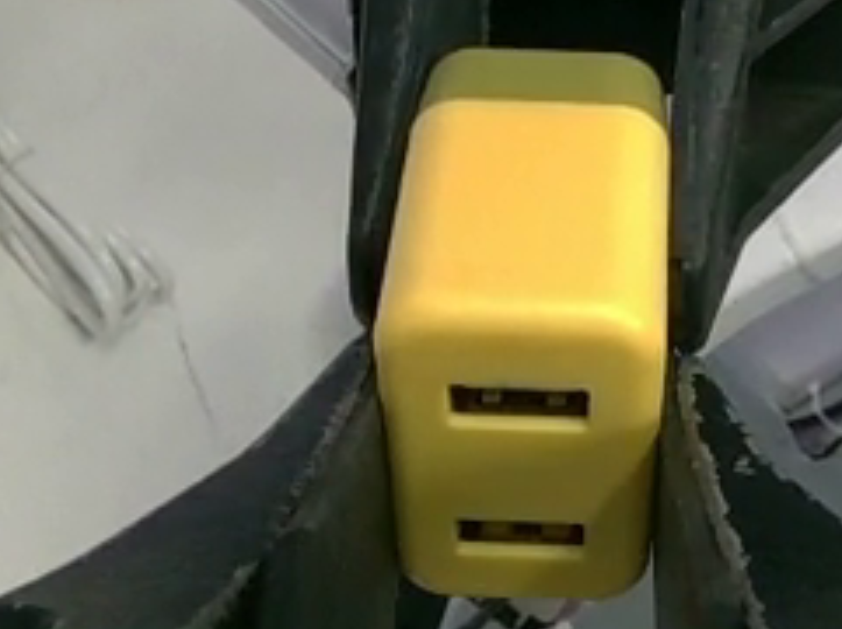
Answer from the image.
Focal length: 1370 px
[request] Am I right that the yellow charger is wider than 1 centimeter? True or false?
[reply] True
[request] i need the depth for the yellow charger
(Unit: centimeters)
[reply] 12.0
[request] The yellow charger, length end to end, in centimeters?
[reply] 5.6
